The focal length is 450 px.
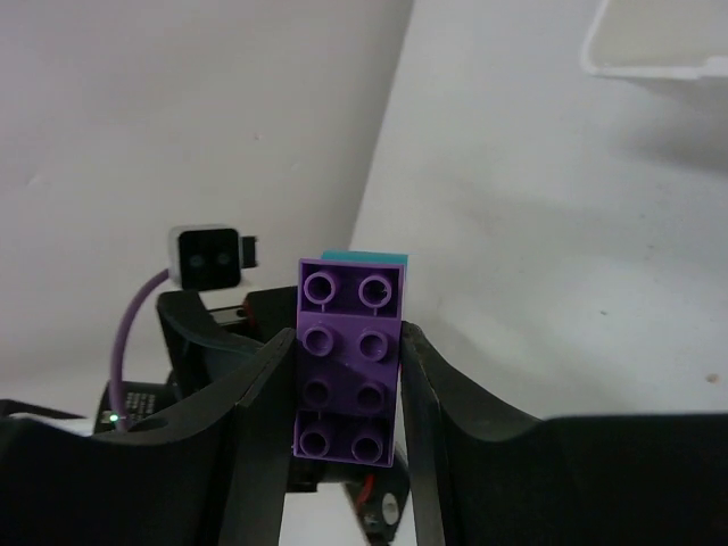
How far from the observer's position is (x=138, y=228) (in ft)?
2.140

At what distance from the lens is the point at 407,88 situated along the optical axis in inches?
23.86

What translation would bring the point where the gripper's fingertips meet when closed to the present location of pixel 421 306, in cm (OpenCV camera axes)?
(6.4, 1.3, 33.3)

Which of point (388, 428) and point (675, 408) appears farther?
point (675, 408)

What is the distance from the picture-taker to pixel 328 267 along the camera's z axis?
132 millimetres

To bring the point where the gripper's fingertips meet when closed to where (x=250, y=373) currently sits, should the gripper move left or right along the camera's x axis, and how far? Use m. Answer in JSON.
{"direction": "left", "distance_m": 0.021}

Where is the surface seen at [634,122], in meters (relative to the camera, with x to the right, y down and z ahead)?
(0.169, -0.097, 0.281)

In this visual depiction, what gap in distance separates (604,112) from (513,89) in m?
0.113

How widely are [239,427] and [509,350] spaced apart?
0.307 m

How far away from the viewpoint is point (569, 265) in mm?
310

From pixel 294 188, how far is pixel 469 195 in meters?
0.360

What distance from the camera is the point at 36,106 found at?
56.5 cm

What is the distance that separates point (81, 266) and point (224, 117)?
0.297 meters

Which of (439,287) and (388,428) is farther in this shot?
(439,287)

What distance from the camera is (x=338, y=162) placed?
72.9 centimetres

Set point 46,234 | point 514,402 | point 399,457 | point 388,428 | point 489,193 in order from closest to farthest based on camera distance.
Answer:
point 388,428 < point 514,402 < point 489,193 < point 399,457 < point 46,234

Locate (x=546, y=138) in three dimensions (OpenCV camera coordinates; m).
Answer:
(0.141, -0.108, 0.350)

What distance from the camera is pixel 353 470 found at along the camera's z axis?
496mm

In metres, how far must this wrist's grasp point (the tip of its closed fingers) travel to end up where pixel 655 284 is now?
0.198

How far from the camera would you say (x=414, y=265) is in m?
0.510

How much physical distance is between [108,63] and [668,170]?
2.108ft

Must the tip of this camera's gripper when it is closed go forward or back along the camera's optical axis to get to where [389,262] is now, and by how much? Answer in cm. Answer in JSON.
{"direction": "back", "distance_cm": 1.9}

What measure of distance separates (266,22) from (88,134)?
0.290 metres

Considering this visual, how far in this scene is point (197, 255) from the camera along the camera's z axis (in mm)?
290

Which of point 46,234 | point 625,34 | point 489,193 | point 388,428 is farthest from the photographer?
point 46,234

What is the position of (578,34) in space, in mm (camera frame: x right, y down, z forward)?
(161, -183, 336)

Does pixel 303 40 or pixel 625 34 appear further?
pixel 303 40
